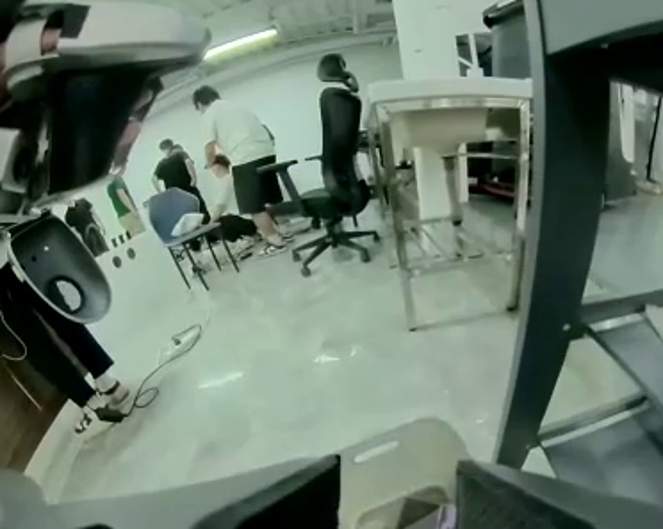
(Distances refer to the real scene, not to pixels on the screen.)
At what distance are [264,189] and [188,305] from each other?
3.562 ft

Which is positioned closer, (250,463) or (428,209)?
(250,463)

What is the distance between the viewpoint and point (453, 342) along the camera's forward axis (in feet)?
2.68

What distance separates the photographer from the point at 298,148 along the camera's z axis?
4.45m

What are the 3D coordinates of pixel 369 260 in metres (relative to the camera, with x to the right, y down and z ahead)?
(0.235, -0.026, 1.687)

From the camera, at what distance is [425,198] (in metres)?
1.45

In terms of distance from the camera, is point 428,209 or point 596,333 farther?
point 428,209

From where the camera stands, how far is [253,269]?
2.15 metres

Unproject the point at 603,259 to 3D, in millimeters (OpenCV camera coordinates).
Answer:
(738, -62, 517)

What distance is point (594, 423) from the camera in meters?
0.26

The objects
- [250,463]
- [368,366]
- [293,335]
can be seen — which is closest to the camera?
[250,463]

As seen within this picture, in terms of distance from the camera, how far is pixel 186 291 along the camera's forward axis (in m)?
2.19

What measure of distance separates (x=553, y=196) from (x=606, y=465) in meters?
0.43

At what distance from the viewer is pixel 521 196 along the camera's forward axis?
0.73 meters

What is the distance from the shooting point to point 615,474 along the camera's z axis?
17.0 cm

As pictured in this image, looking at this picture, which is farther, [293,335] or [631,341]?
[293,335]

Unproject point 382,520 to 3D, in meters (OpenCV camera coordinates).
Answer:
(0.072, 0.501, 0.373)

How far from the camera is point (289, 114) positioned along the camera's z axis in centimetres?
428.3

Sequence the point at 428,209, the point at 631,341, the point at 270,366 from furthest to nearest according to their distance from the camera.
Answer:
the point at 428,209
the point at 270,366
the point at 631,341

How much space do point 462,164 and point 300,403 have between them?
58.50 inches

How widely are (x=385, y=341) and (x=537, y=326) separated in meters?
0.76

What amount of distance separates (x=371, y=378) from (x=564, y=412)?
1.888 ft

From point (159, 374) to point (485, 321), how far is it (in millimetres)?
1466
